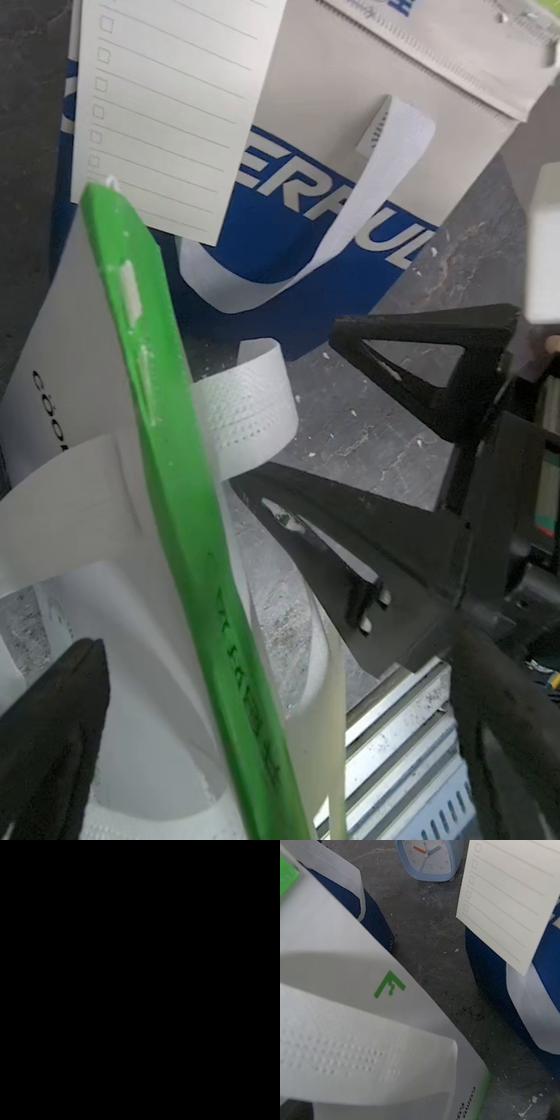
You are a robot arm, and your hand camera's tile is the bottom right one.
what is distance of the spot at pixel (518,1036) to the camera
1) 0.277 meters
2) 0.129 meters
1) 0.277 meters
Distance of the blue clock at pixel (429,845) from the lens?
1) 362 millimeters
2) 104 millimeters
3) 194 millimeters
1) 362 millimeters
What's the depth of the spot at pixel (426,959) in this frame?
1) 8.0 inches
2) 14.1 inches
2) 14.1 inches
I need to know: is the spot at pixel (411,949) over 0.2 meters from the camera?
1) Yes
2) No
1) Yes
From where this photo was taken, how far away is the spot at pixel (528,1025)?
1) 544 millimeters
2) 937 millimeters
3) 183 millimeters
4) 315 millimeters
3) 183 millimeters
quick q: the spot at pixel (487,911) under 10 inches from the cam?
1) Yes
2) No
1) Yes
